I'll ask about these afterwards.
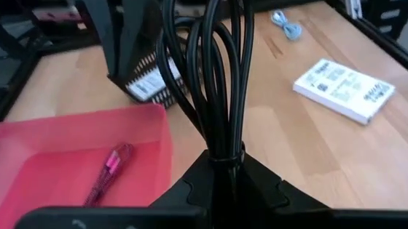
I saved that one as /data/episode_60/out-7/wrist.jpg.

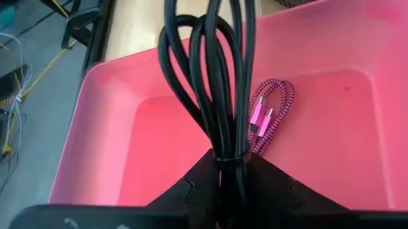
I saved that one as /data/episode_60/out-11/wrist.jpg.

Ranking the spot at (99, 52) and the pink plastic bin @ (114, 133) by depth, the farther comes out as the spot at (99, 52).
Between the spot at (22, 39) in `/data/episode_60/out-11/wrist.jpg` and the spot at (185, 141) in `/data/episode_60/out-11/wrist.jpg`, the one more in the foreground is the spot at (185, 141) in `/data/episode_60/out-11/wrist.jpg`.
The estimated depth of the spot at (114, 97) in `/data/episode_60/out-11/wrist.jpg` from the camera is 254 mm.
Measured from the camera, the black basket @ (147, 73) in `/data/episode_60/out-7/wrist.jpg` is 439 mm away.
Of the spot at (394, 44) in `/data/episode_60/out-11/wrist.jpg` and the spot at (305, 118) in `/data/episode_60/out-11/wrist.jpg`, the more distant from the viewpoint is the spot at (305, 118) in `/data/episode_60/out-11/wrist.jpg`.
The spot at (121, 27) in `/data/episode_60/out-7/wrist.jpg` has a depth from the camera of 222 mm.
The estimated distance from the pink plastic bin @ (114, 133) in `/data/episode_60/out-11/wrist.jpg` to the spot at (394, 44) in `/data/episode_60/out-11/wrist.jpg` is 242 mm.
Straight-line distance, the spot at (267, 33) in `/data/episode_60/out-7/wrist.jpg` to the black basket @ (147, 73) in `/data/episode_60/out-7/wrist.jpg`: 277 mm.
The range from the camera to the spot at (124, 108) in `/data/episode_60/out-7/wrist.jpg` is 314 mm.
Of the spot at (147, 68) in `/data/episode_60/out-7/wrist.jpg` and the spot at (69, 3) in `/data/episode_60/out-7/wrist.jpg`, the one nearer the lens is the spot at (69, 3) in `/data/episode_60/out-7/wrist.jpg`.
